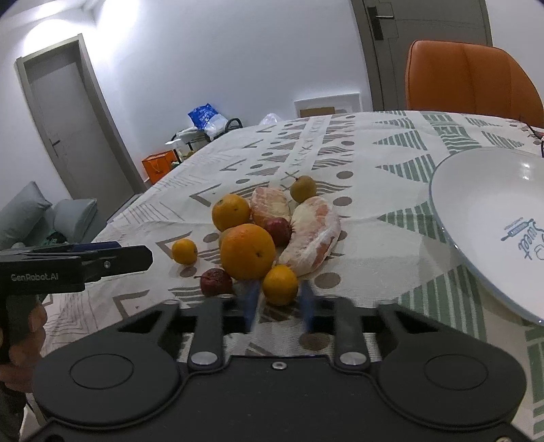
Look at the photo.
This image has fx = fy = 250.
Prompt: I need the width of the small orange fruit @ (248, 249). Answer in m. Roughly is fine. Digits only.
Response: 0.04

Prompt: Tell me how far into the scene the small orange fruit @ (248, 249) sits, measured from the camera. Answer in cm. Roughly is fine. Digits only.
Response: 18

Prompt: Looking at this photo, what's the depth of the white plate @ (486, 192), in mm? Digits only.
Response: 177

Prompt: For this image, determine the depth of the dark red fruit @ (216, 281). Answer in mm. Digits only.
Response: 180

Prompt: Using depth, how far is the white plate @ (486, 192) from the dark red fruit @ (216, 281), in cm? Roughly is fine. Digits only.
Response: 25

